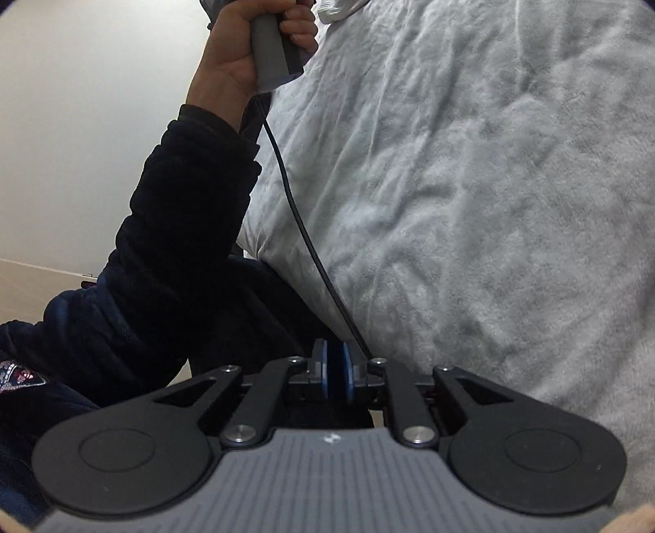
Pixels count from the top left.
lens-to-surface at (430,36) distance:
16.7 cm.
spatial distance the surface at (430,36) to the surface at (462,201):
13.8 cm.
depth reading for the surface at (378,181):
22.0 cm.
